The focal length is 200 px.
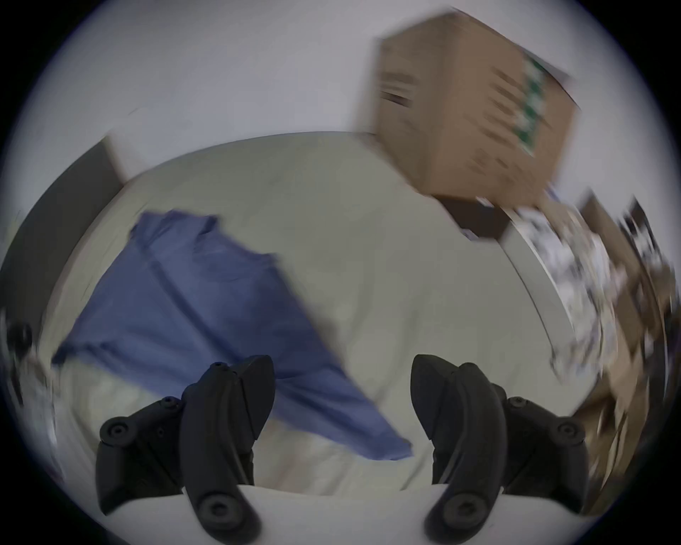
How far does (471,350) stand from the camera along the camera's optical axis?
0.789 feet

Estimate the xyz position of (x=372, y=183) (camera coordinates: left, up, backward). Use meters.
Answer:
(-0.085, 0.233, -0.486)

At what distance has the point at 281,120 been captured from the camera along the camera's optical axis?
0.739 meters

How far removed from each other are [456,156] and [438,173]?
0.067 meters

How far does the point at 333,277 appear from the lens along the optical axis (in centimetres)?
30.1

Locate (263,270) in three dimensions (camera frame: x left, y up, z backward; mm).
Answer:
(117, 3, -291)

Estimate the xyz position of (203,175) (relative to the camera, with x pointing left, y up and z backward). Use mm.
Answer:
(451, 321, -513)

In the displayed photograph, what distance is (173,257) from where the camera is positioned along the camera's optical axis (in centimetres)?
30.0

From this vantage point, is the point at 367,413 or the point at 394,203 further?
the point at 394,203

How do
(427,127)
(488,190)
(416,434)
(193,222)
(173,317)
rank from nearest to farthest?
(416,434), (173,317), (193,222), (427,127), (488,190)

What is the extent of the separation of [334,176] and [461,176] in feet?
1.106

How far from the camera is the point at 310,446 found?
6.62 inches

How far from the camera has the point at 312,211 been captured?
39.5 centimetres

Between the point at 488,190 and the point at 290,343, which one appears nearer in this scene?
the point at 290,343

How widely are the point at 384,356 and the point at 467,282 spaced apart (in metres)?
0.205

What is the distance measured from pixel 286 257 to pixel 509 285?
1.428ft

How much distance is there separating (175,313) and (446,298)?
0.425m

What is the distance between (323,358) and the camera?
8.91 inches

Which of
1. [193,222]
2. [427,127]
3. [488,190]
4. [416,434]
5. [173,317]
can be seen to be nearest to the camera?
[416,434]

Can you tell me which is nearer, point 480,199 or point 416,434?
point 416,434

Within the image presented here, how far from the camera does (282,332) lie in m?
0.241

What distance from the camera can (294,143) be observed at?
66.7cm

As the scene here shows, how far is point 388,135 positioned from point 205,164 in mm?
718
